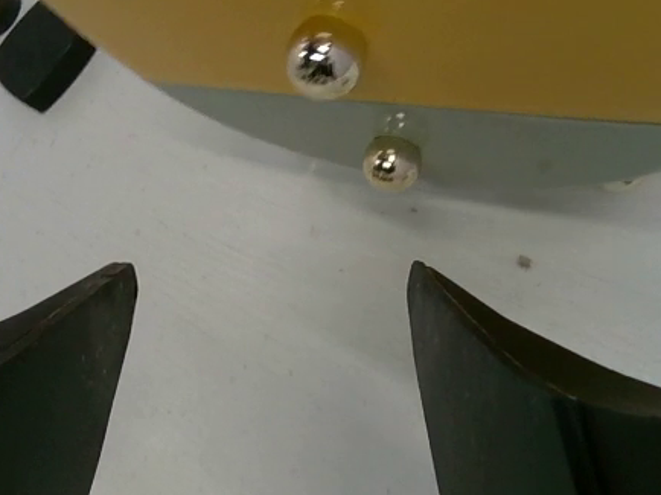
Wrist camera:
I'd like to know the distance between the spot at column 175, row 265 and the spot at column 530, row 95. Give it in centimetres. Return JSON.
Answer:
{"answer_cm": 22.2}
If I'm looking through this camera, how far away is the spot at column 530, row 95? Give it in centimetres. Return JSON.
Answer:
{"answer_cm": 16.5}
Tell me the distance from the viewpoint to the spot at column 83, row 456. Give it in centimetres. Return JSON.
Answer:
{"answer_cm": 11.6}
